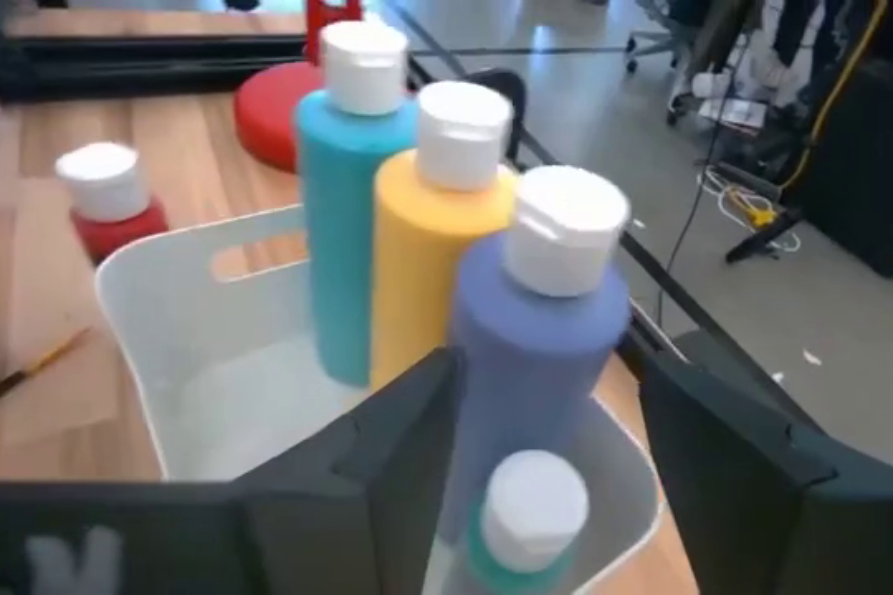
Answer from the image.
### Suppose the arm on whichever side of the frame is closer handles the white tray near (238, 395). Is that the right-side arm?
No

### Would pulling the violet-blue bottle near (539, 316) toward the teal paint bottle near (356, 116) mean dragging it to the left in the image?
Yes

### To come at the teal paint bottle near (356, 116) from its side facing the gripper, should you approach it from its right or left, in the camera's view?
Right

